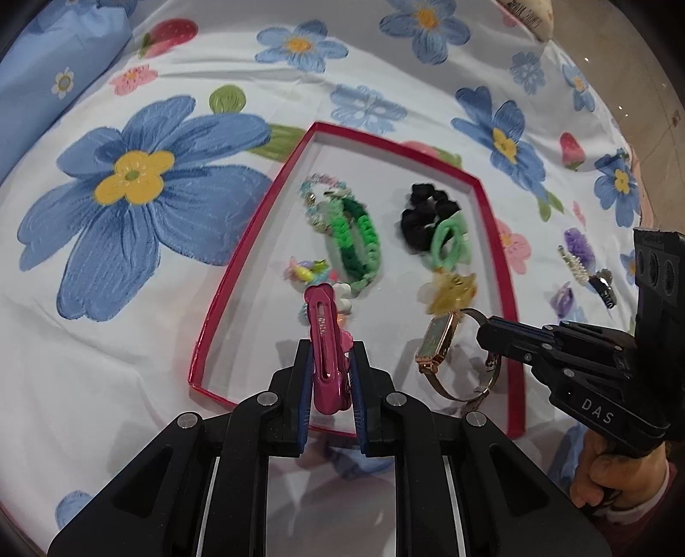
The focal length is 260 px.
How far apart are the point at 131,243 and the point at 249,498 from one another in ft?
0.624

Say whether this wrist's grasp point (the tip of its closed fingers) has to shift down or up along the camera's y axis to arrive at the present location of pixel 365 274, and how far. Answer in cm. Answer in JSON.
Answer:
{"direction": "up", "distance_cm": 4.0}

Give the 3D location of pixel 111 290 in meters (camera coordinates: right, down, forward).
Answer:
(-0.148, 0.006, 0.134)

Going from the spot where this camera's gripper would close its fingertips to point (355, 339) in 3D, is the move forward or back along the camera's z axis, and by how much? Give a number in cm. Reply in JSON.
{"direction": "forward", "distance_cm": 3.9}

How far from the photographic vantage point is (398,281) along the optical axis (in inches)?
7.94

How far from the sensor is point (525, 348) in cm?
11.9

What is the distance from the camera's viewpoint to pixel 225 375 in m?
0.138

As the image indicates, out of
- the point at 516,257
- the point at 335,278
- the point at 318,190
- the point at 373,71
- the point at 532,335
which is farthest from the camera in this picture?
the point at 373,71

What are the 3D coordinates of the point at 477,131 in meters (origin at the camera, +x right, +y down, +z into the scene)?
(0.273, -0.279, 0.376)

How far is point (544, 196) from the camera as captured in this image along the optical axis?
382 mm

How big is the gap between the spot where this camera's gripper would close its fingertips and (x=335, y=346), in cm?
1.8

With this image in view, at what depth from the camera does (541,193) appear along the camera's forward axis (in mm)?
381

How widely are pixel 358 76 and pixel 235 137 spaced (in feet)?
0.794

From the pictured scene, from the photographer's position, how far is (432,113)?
13.63 inches

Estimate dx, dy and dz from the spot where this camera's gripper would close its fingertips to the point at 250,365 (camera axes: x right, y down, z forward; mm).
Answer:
(-46, 14, 14)

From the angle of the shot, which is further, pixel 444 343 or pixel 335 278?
pixel 335 278

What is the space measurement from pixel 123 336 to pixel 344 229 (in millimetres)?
171

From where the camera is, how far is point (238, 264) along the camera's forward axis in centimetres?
15.8

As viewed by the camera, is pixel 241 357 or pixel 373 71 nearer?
pixel 241 357

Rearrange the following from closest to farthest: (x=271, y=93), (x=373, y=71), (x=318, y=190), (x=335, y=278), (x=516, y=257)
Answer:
(x=335, y=278)
(x=318, y=190)
(x=516, y=257)
(x=271, y=93)
(x=373, y=71)

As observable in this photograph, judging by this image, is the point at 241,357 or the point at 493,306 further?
the point at 493,306

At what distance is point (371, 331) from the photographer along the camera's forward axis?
6.90 inches

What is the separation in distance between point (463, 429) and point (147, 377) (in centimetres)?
15.6

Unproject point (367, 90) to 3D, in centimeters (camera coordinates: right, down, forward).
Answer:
(5.6, -28.7, 31.7)

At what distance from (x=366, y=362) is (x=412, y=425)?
3.9 cm

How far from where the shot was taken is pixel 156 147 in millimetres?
198

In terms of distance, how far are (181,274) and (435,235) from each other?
0.638ft
